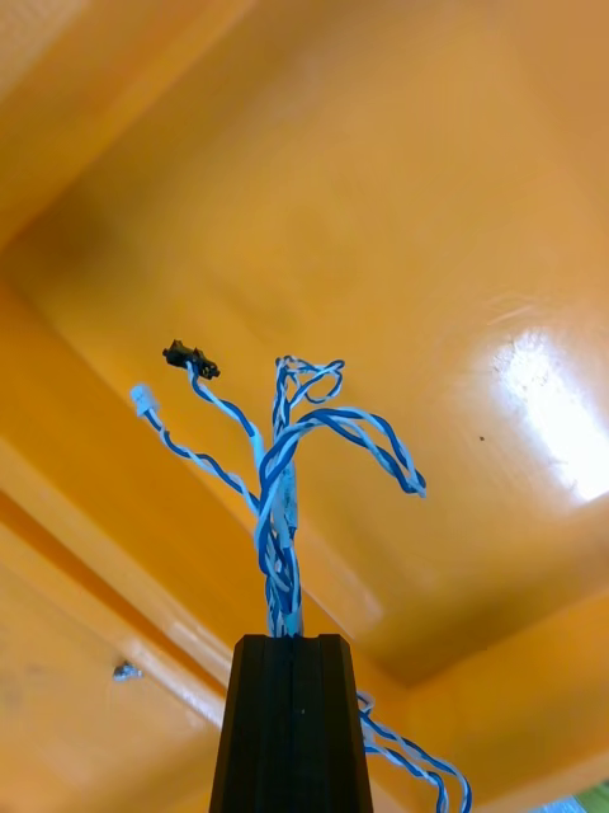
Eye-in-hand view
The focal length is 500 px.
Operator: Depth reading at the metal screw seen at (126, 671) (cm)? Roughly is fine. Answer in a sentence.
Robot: Relative to the camera, the metal screw seen at (126, 671) sits at a depth of 28 centimeters.
